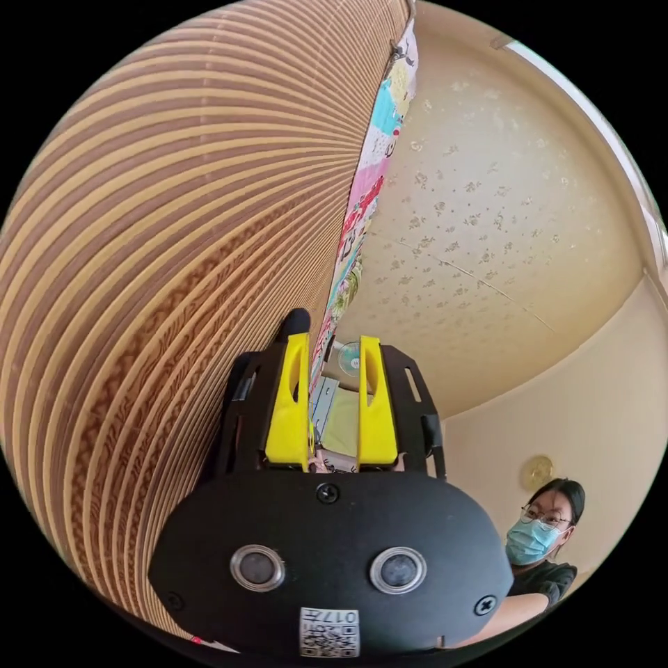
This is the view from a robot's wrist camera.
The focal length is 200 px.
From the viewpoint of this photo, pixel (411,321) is 158.7 cm away.
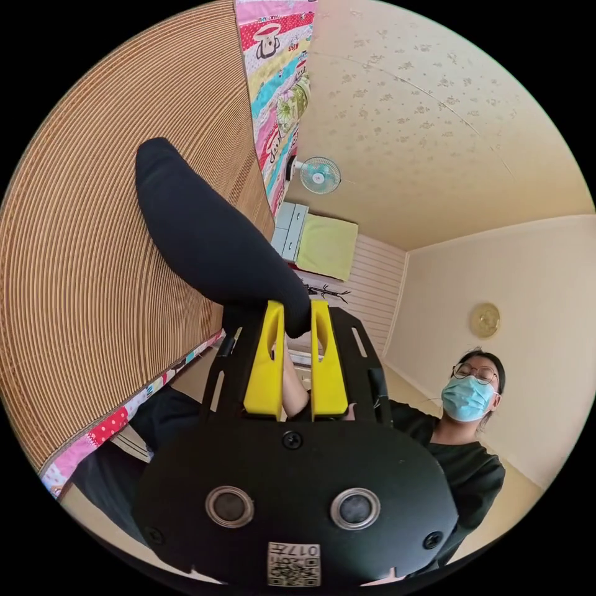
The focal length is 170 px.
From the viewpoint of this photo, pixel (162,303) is 32.7 cm away.
